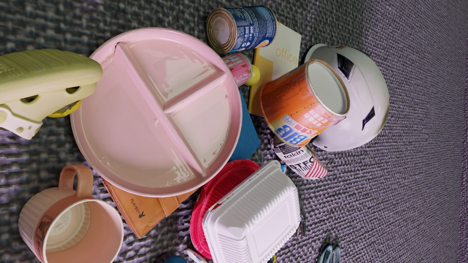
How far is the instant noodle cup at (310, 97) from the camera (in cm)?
64.3
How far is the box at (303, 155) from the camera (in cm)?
74.5
